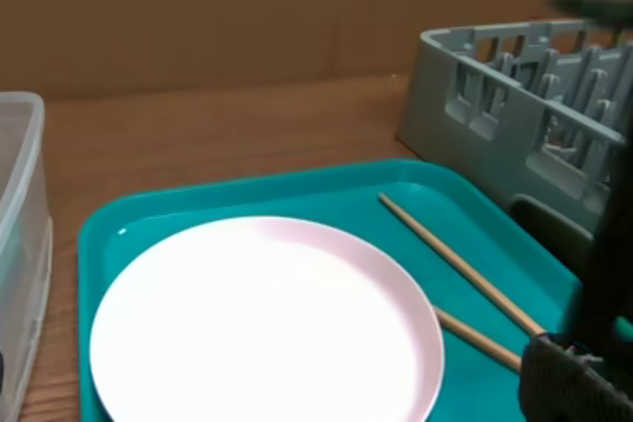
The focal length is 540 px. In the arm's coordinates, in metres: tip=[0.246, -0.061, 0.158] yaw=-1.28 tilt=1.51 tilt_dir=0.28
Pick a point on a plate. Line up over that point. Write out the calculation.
Plate: pixel (263, 337)
Spot straight below the gripper: below the picture
Error right in the picture ≈ 0.009 m
Error up in the picture ≈ 0.151 m
Picture right, in the arm's axes = (cos(yaw), sin(yaw)) = (cos(-1.28), sin(-1.28)) = (0.287, -0.958)
Picture up, in the arm's axes = (-sin(yaw), cos(yaw)) = (0.958, 0.287)
Move = error right * picture right + error up * picture up = 0.009 * (0.287, -0.958) + 0.151 * (0.958, 0.287) = (0.147, 0.035) m
Goal = tip + move = (0.246, -0.061) + (0.147, 0.035) = (0.393, -0.026) m
Distance to move = sqrt(0.147^2 + 0.035^2) = 0.151 m
Lined up before the move (within 0.02 m)? 0.151 >= 0.02, so no
